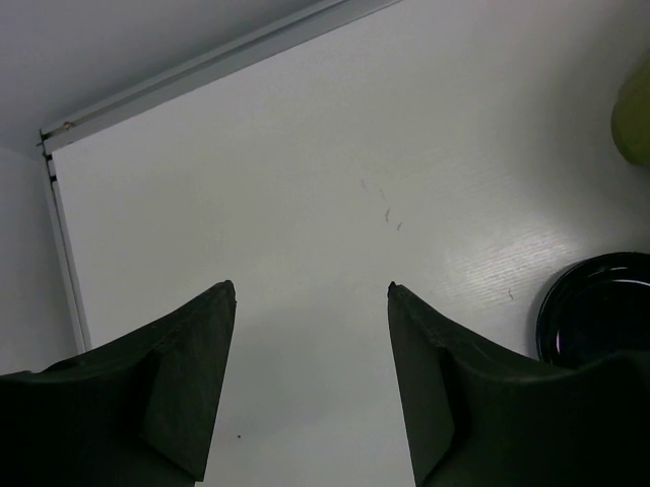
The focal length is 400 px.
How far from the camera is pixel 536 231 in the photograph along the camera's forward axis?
36.8cm

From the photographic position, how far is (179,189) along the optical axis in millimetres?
438

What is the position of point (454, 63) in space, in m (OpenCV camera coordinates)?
(0.128, -0.185, 0.404)

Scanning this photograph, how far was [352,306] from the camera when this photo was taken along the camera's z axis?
0.387m

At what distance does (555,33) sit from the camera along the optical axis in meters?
0.390

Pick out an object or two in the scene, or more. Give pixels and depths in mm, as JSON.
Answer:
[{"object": "black plate", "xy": [599, 309], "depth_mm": 343}]

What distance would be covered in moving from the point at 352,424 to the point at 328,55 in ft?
1.246

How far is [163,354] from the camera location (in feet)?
0.273

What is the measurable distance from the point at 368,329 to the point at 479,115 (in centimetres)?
23.8

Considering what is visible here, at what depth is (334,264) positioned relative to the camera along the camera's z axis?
1.301ft

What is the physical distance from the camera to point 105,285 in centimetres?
43.8

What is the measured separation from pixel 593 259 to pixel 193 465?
36.0cm

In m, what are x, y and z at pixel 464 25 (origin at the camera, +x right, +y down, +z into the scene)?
(0.140, -0.226, 0.407)

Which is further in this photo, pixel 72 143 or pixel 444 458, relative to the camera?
pixel 72 143

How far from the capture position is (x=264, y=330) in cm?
40.0

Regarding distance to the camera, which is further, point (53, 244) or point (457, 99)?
point (53, 244)

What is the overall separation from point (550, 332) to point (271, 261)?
0.267 metres

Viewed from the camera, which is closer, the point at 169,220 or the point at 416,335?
the point at 416,335
